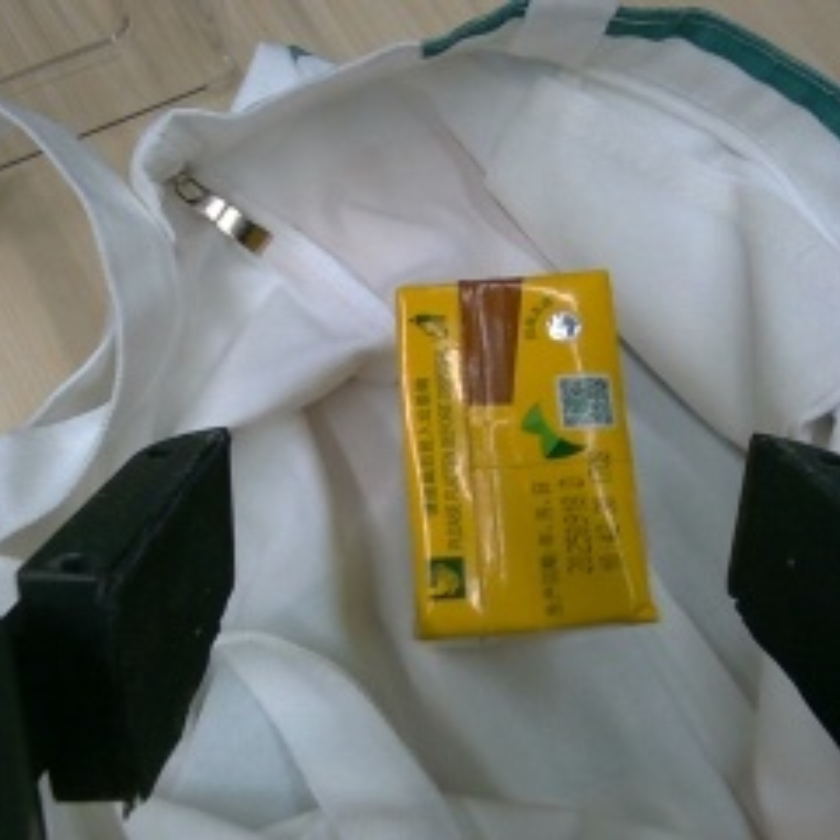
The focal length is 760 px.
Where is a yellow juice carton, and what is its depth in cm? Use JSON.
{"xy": [519, 470], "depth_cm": 12.9}
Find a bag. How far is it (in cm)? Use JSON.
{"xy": [593, 134], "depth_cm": 23.2}
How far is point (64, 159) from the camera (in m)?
0.197
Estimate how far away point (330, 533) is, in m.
0.208
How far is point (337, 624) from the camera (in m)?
0.201
